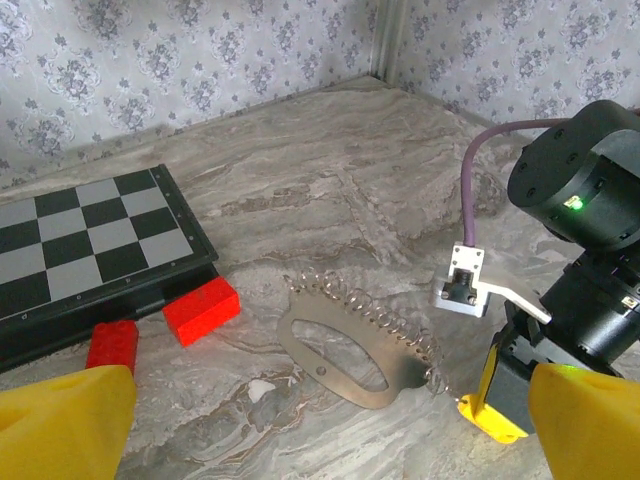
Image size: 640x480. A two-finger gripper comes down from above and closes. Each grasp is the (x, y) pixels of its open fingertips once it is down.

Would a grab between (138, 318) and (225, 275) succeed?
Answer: No

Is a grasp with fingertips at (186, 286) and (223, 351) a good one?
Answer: No

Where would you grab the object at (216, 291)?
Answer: [[160, 343], [242, 292]]

